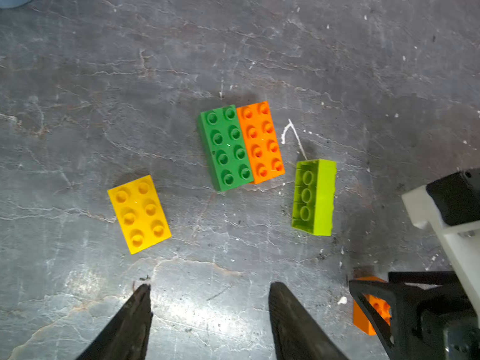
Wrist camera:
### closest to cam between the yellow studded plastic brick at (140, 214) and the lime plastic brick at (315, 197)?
The yellow studded plastic brick

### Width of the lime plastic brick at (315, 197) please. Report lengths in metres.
0.036 m

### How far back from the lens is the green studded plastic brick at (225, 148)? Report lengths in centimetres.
17.6 cm

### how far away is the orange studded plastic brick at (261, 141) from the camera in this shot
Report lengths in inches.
7.3 in

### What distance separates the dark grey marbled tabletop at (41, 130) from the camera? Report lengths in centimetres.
15.7 cm

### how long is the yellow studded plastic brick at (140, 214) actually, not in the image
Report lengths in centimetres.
4.8 cm

